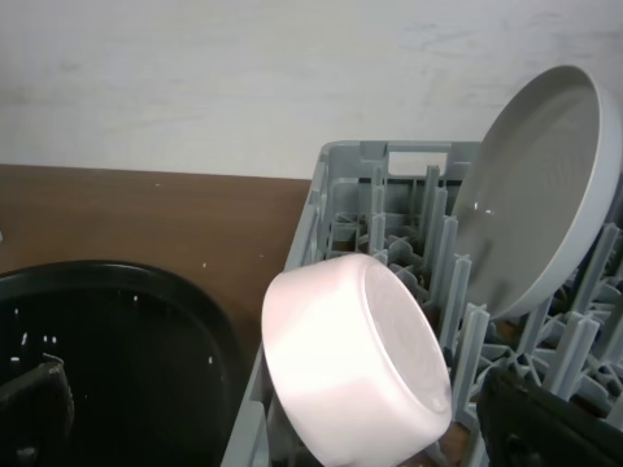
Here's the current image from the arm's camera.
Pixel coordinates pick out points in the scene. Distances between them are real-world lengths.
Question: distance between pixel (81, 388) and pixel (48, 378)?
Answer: 26.6 cm

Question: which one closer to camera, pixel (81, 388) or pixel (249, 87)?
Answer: Pixel (81, 388)

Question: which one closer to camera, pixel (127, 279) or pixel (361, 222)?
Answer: Pixel (127, 279)

